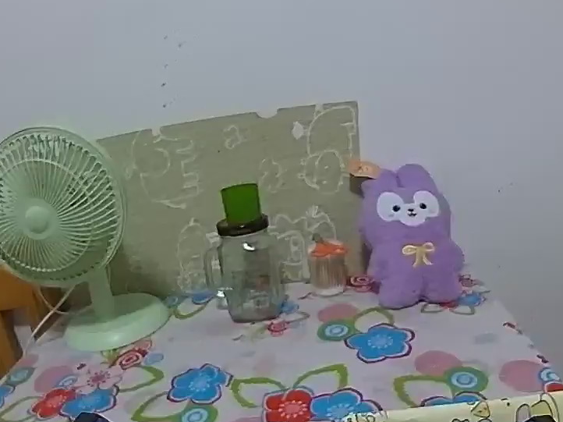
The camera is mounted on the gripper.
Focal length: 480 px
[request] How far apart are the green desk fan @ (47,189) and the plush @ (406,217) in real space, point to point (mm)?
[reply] 478 mm
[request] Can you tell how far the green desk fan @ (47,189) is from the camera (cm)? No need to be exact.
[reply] 51 cm
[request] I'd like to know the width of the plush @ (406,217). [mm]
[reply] 122 mm
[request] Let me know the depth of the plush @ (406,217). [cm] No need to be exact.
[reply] 66 cm
